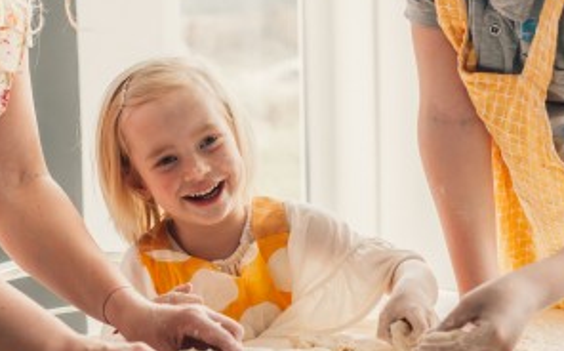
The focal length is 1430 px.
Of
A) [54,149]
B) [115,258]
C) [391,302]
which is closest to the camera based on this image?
[391,302]

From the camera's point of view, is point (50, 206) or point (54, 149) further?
point (54, 149)

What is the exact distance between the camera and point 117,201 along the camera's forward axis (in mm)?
1944

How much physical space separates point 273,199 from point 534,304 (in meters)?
0.62

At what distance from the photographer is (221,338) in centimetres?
137

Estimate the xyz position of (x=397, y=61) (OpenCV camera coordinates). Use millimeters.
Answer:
(243, -240, 3050)

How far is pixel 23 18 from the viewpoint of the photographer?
5.31 ft

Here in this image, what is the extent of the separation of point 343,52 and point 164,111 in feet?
4.27

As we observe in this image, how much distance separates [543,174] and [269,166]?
5.14 feet

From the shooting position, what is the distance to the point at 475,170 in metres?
1.84

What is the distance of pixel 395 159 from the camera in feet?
10.1

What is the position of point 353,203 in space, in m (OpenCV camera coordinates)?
(0.16, 0.06, 3.16)

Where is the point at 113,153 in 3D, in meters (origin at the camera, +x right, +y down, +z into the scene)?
(-0.23, -0.03, 1.93)

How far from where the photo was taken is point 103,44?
2.99 meters

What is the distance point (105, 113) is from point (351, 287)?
408 mm

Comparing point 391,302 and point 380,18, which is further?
point 380,18

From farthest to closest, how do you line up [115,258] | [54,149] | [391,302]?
[54,149] → [115,258] → [391,302]

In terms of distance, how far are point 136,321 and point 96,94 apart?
1.51 meters

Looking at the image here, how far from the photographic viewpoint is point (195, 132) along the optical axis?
6.08 feet

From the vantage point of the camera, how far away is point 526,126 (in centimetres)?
170

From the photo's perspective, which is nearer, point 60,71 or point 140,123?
point 140,123

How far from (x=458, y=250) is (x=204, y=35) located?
1515mm

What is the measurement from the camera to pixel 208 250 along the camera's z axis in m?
1.91
